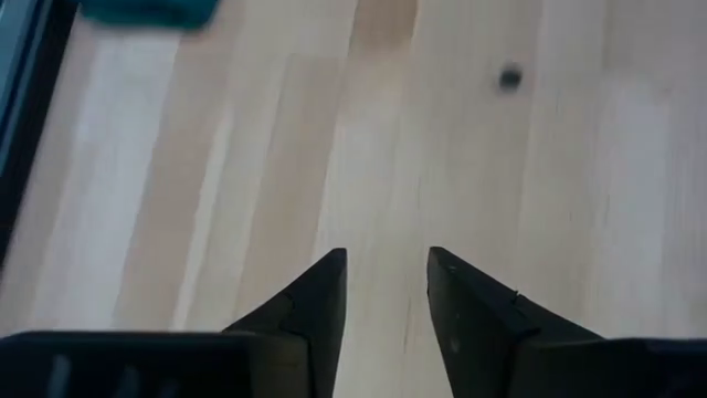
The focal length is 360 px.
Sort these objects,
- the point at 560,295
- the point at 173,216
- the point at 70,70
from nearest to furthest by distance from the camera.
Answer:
the point at 560,295
the point at 173,216
the point at 70,70

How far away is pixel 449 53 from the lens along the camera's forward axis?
0.887ft

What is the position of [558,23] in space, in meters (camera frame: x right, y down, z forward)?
(0.152, -0.134, 0.266)

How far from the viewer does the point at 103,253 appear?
27.0 cm

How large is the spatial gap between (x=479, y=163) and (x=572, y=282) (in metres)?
0.101

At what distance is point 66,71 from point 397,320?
0.334 m

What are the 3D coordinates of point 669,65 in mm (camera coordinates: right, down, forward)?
(224, -98, 253)

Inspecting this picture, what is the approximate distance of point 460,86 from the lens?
26.6 cm

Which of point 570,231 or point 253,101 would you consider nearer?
point 570,231

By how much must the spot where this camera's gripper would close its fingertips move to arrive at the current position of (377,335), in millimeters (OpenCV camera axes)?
(4, 72, 135)

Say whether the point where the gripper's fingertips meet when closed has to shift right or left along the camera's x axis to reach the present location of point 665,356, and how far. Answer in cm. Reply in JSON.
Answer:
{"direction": "right", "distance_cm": 2.0}

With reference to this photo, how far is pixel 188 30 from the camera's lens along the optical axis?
0.290 meters

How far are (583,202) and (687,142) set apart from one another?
0.083 meters

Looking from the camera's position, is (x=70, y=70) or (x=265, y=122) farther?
(x=70, y=70)

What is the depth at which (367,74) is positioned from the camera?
0.898ft

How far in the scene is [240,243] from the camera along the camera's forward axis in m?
0.262

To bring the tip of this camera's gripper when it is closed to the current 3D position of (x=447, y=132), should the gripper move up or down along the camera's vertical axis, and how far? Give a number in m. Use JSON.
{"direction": "up", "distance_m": 0.071}

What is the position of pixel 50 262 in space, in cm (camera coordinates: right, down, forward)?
(-23.5, 4.6, 27.2)

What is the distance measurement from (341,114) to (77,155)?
215mm

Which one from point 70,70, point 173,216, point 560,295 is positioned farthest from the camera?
point 70,70

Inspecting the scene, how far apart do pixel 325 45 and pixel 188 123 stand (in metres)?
0.124

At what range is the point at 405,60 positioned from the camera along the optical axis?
10.74 inches

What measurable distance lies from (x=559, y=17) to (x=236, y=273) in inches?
12.07

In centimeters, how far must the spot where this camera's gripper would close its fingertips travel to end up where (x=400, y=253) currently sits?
14.4

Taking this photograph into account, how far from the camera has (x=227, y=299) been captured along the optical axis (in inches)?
10.11

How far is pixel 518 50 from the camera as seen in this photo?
0.872 feet

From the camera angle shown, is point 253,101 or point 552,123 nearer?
point 552,123
